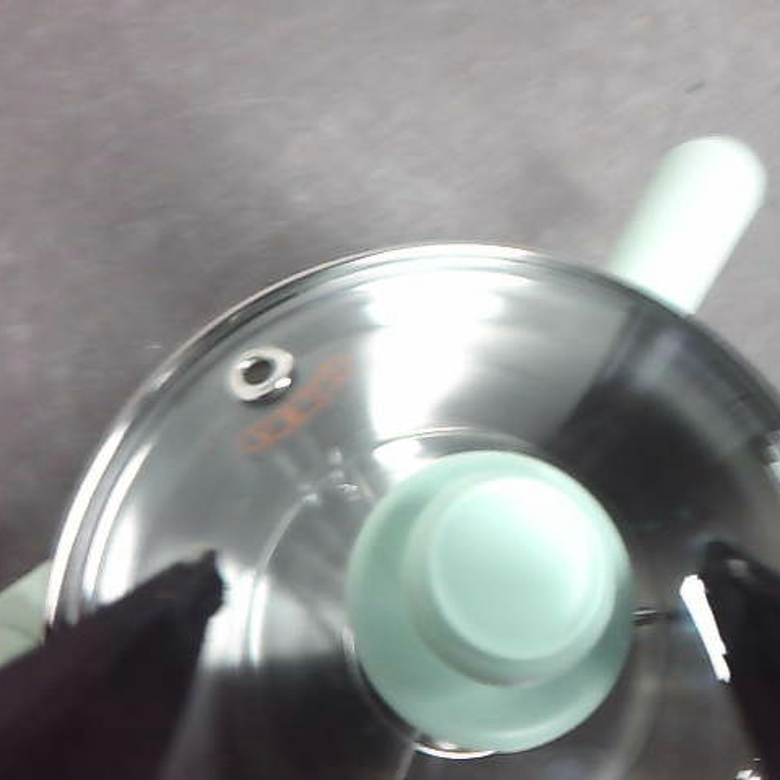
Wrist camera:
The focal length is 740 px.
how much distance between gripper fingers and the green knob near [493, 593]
1.9 centimeters
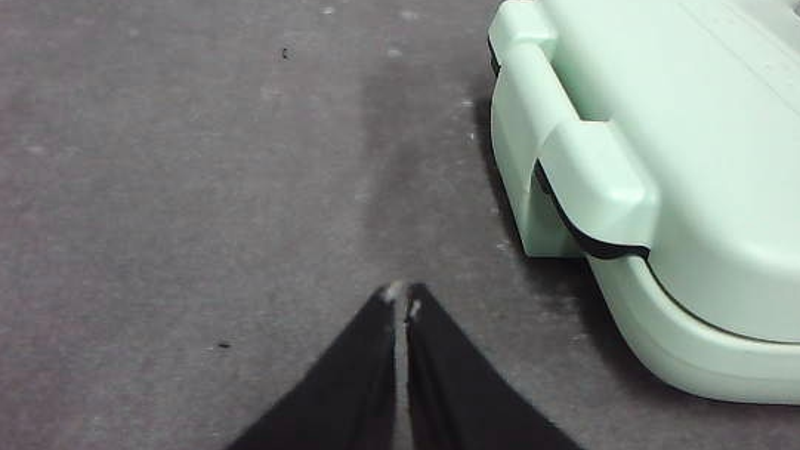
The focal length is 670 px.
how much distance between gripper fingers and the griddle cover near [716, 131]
16.7 centimeters
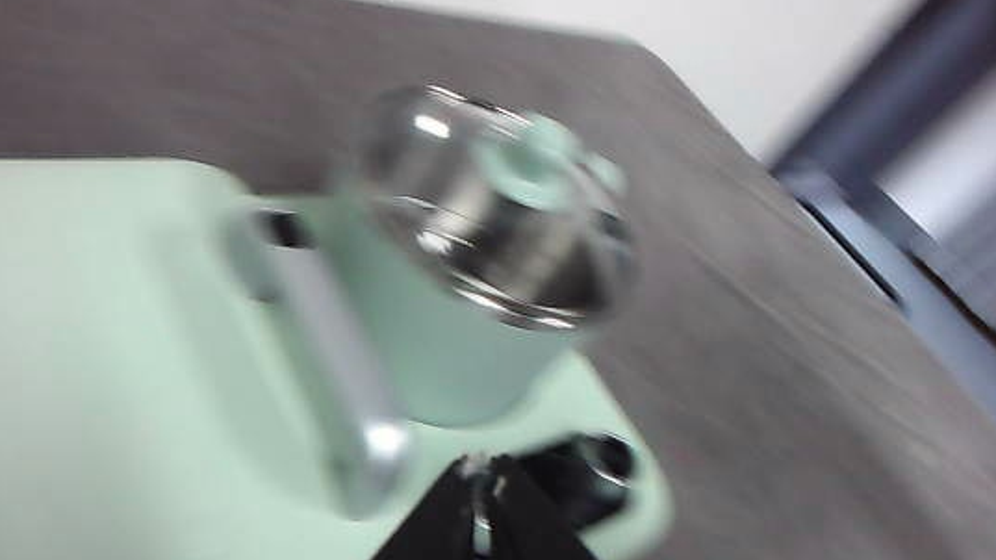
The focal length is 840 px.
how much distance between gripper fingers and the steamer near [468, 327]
24.6 centimeters
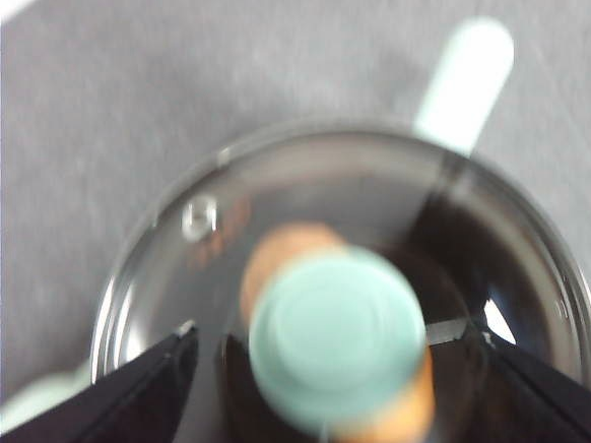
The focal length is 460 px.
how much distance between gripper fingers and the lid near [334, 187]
7.3 centimeters
